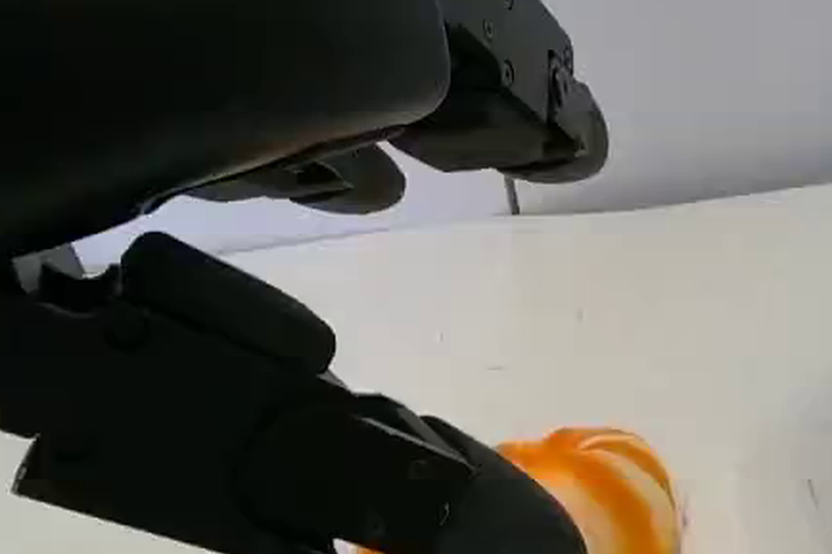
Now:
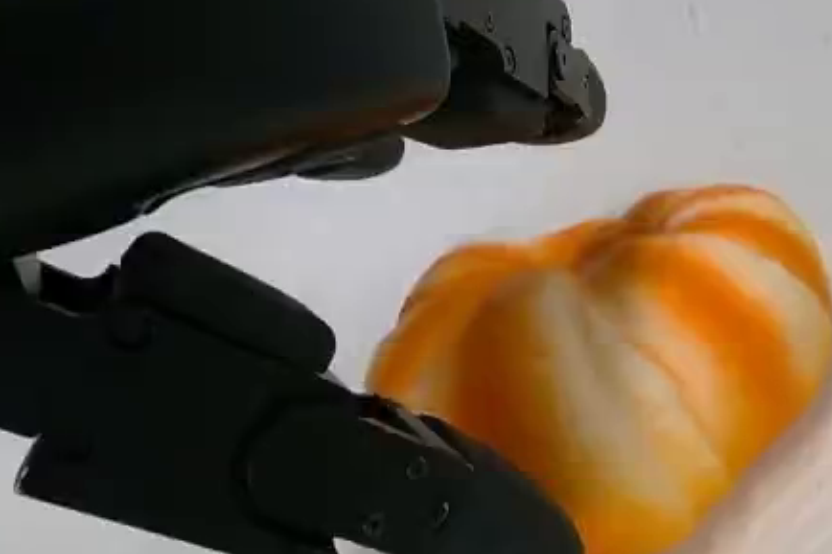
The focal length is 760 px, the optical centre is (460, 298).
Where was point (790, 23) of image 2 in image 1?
[652, 326]
